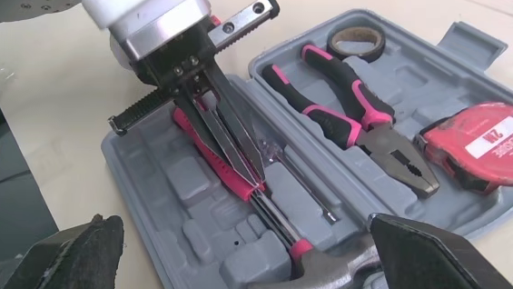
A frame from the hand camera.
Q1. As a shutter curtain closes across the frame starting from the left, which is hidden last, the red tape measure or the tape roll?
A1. The red tape measure.

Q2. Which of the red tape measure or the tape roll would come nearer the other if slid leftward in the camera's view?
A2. The red tape measure.

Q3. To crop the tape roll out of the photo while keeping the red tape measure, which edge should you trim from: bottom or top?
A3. Top.

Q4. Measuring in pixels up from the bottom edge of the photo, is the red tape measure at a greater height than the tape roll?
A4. No.

